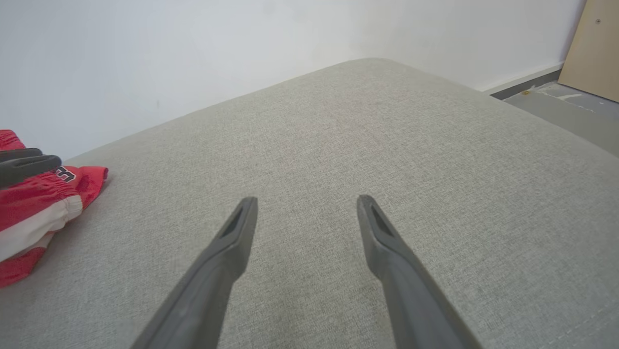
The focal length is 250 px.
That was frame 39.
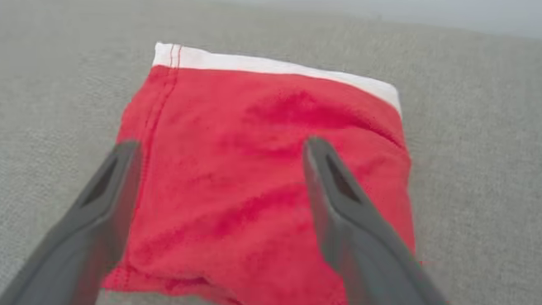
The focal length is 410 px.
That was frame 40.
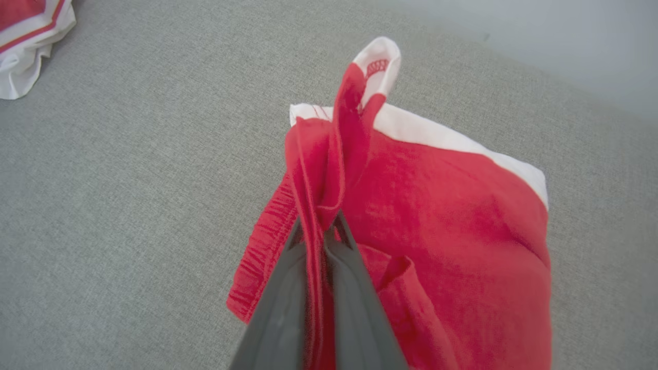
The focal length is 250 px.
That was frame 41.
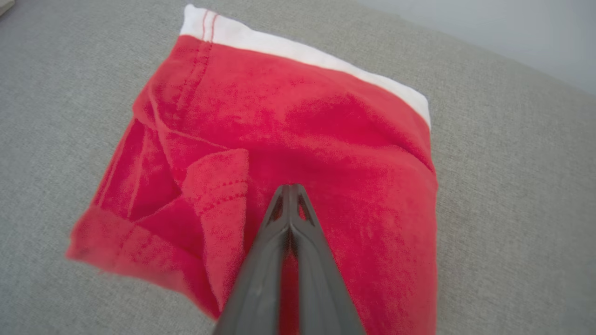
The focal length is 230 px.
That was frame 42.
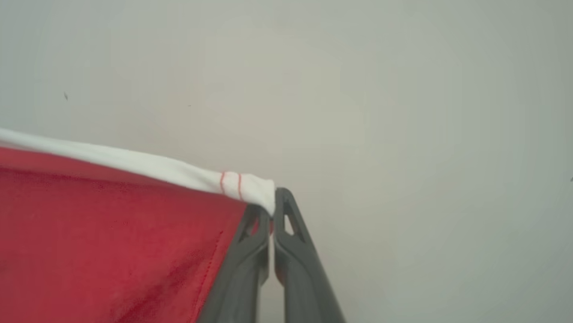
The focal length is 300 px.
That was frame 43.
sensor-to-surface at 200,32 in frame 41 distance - 20.7 centimeters
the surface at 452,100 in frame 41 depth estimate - 18.1 centimeters
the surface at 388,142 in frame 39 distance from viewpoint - 24.2 centimeters
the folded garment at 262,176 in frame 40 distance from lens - 20.2 centimeters
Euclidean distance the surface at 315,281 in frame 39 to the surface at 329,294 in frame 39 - 1.3 centimeters
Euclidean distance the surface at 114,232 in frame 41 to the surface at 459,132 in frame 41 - 24.7 centimeters
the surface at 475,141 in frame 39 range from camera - 22.2 centimeters
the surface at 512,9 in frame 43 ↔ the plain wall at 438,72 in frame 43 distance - 8.0 centimeters
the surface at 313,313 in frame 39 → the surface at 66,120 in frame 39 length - 69.9 centimeters
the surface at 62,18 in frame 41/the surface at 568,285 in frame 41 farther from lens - the surface at 62,18 in frame 41
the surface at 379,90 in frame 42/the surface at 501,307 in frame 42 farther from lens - the surface at 379,90 in frame 42
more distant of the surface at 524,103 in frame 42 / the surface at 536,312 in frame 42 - the surface at 524,103 in frame 42
